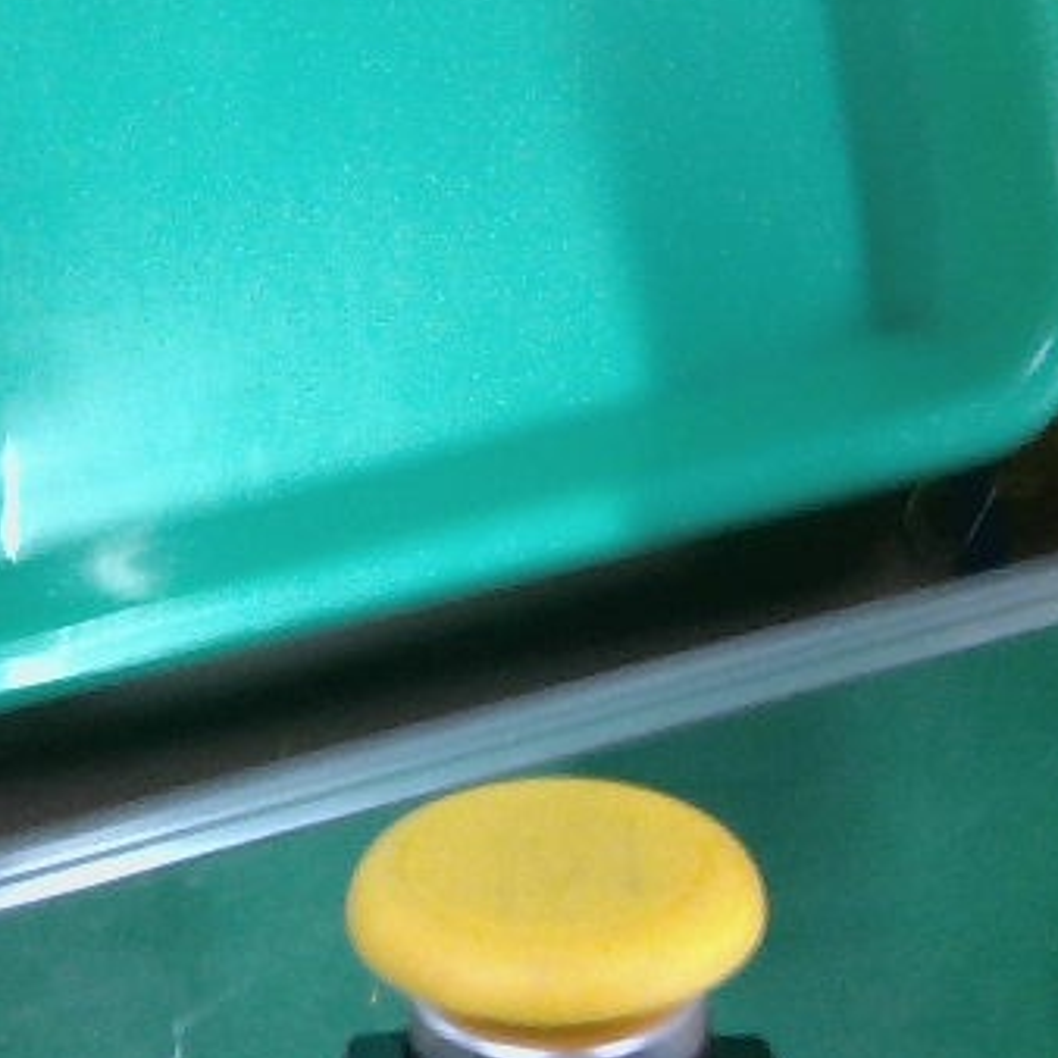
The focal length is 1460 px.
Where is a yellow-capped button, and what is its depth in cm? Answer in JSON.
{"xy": [546, 906], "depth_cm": 14.0}
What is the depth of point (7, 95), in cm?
25.1
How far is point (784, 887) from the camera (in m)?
0.221
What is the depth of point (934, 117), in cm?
24.7
